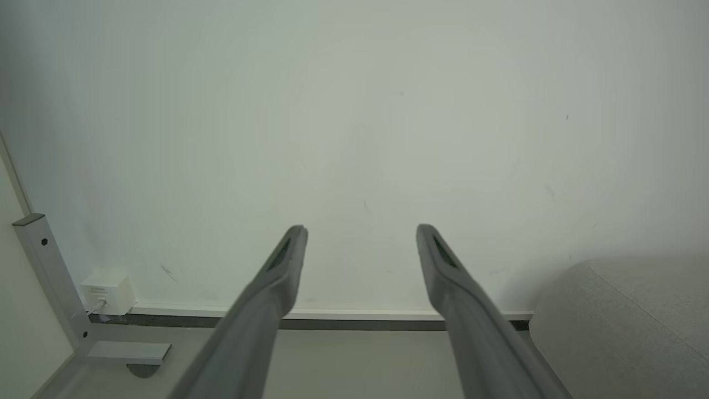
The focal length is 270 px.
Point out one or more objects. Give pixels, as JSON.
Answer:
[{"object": "grey metal leg", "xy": [50, 277]}]

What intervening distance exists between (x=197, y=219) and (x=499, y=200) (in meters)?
0.685

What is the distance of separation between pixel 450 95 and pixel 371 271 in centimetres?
43.2

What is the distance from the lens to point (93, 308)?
0.608m

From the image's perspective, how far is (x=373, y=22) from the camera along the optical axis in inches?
18.36

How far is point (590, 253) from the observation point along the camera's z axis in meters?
0.691

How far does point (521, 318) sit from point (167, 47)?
104.8cm

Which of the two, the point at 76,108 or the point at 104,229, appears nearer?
the point at 76,108

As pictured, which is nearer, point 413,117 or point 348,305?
point 413,117

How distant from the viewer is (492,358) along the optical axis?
57 mm

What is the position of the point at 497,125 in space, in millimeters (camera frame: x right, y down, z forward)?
(294, -178, 548)

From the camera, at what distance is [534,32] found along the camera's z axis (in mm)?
482

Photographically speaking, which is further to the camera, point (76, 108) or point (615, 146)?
point (615, 146)

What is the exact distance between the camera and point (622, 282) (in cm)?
47.4

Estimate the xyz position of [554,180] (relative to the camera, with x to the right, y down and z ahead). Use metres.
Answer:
(0.459, -0.071, 0.604)

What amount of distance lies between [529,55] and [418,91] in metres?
0.223

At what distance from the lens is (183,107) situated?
1.650ft

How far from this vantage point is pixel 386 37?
477mm
